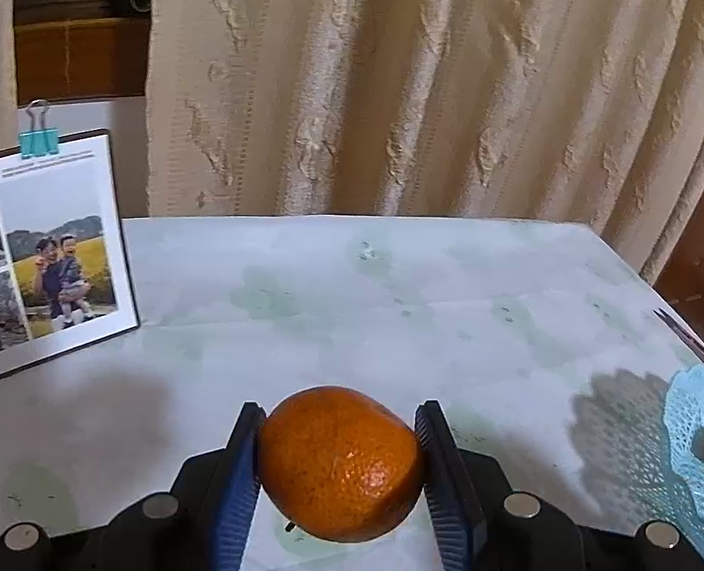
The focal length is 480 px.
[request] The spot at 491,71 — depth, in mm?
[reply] 635 mm
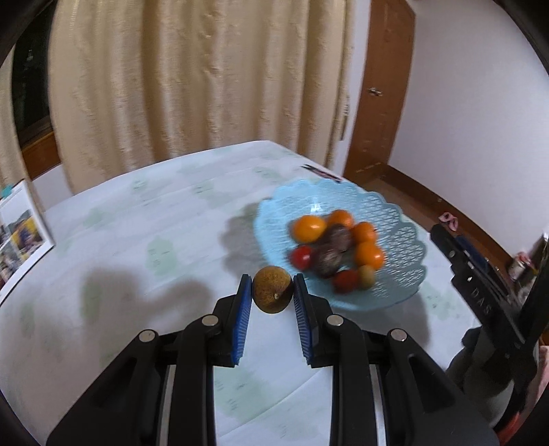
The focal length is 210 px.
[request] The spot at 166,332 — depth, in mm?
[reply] 175 mm
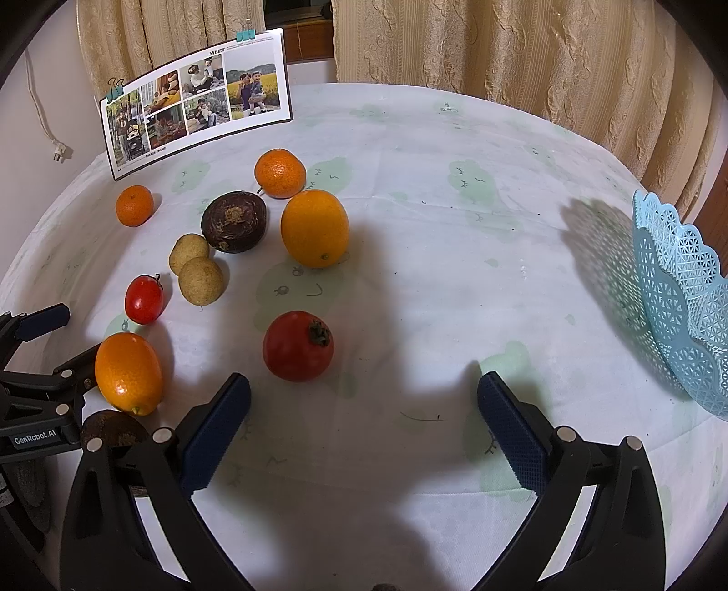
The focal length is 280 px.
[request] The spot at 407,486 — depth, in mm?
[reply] 89 mm
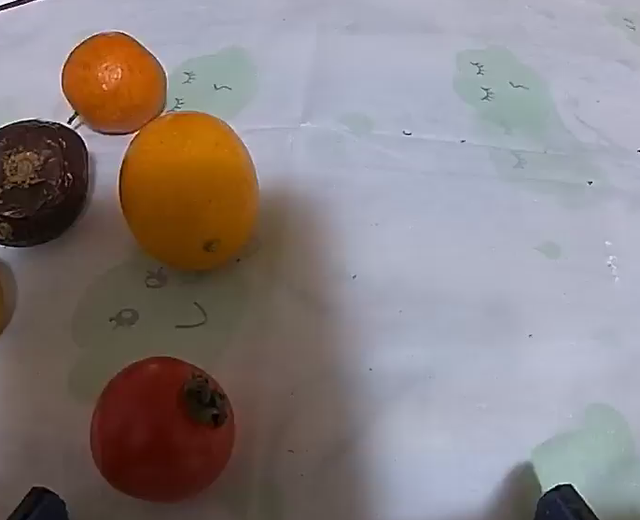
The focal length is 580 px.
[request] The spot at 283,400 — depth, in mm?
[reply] 127 mm
